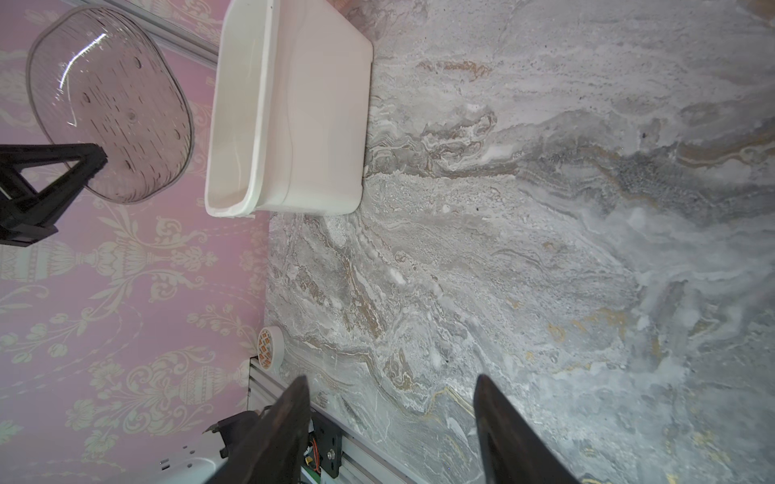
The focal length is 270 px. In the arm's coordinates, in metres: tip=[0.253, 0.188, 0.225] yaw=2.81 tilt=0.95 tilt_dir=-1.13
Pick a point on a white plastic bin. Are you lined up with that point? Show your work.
White plastic bin: at (294, 57)
Going straight down, the gripper lands at: (555, 327)
Gap right in the image ≈ -0.230 m
Gap up in the image ≈ 0.299 m
Image right, in the arm's axes = (cos(yaw), sin(yaw)) = (cos(2.81), sin(2.81)) = (-0.946, 0.326)
Image up, in the arm's axes = (-sin(yaw), cos(yaw)) = (-0.326, -0.946)
Move = gap right * image right + gap up * image up = -0.230 * (-0.946, 0.326) + 0.299 * (-0.326, -0.946) = (0.120, -0.358) m
Target = tip + move = (0.253, 0.188) + (0.120, -0.358) = (0.373, -0.170) m
Length of the move = sqrt(0.120^2 + (-0.358)^2) = 0.378 m
Lined up (within 0.02 m)? 0.378 >= 0.02, so no
